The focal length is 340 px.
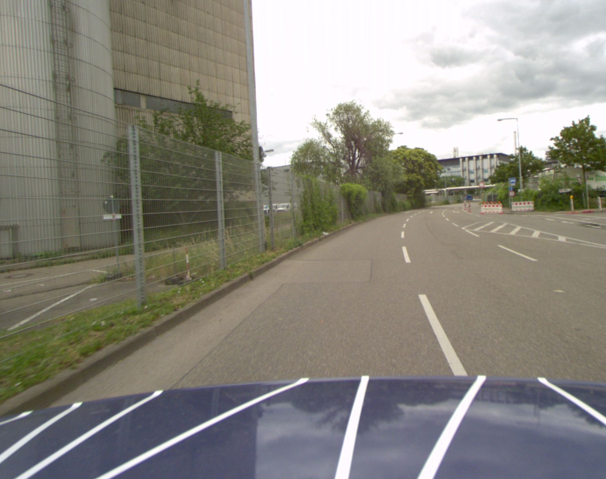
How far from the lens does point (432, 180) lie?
66834 millimetres

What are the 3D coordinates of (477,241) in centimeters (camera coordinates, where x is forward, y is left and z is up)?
(1217, -668, -10)

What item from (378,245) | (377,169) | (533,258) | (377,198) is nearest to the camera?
(533,258)

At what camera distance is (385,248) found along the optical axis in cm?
1132

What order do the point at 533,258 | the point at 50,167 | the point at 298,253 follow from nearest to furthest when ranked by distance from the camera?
the point at 533,258, the point at 298,253, the point at 50,167

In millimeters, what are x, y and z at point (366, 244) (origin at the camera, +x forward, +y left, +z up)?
(12866, -2488, -180)

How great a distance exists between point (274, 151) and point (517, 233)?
93.1ft

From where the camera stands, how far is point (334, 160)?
136 ft

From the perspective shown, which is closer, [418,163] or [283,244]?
[283,244]

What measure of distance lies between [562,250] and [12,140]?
24.1m

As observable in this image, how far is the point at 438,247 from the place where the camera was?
1129cm

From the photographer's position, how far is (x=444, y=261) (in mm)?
8630

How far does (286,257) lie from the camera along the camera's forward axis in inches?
403

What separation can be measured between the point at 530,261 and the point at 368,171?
3151 centimetres

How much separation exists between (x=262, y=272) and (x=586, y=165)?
120 ft

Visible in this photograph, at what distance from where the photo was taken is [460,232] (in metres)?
15.5

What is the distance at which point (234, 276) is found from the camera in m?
7.58

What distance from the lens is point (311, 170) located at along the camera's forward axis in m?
41.0

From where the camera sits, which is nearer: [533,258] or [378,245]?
[533,258]

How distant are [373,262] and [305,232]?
5.00 m

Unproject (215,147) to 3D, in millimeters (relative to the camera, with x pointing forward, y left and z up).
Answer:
(24586, 5704, 6311)

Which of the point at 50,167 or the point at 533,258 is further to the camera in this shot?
the point at 50,167

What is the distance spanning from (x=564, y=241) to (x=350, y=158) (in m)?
35.0
